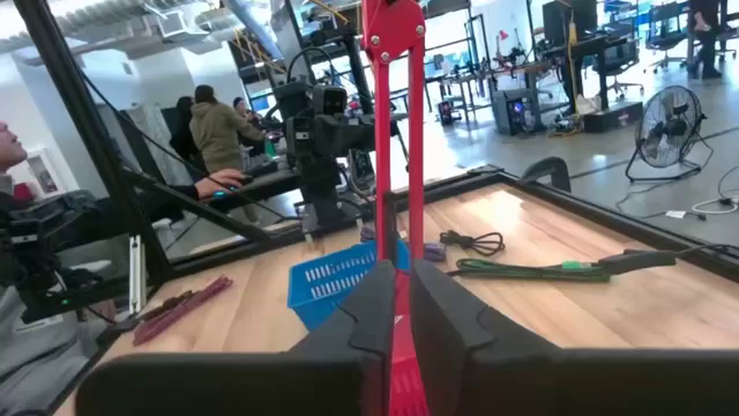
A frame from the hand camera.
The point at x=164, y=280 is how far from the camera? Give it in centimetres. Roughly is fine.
77 cm
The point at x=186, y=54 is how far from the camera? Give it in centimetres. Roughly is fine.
463 cm
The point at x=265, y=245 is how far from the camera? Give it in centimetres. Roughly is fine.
79 cm
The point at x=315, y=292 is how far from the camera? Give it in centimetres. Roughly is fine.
53 cm
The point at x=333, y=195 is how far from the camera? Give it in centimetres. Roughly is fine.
77 cm
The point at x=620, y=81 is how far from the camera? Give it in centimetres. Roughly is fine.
470 cm
